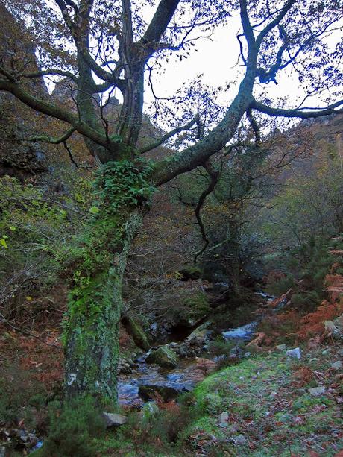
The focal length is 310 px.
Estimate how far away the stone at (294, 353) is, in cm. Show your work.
Opposite edges: (286, 353), (301, 353)
Physical span ≈ 25.2 cm
Span in pixels = 301 - 286 = 15 px
Depth = focal length * physical span / span in pixels = 310 * 25.2 / 15 = 520.8 cm
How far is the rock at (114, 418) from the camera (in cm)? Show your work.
Opposite edges: (102, 416), (126, 419)
Physical span ≈ 23.1 cm
Span in pixels = sqrt((126 - 102)^2 + (419 - 416)^2) = 24 px
Depth = focal length * physical span / span in pixels = 310 * 23.1 / 24 = 298.4 cm
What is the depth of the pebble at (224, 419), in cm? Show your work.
Opposite edges: (224, 411), (222, 427)
Physical span ≈ 18.2 cm
Span in pixels = sqrt((224 - 222)^2 + (427 - 411)^2) = 16 px
Depth = focal length * physical span / span in pixels = 310 * 18.2 / 16 = 352.6 cm
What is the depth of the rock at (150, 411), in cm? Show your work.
Opposite edges: (140, 411), (159, 411)
Physical span ≈ 22.5 cm
Span in pixels = 159 - 140 = 19 px
Depth = focal length * physical span / span in pixels = 310 * 22.5 / 19 = 367.1 cm
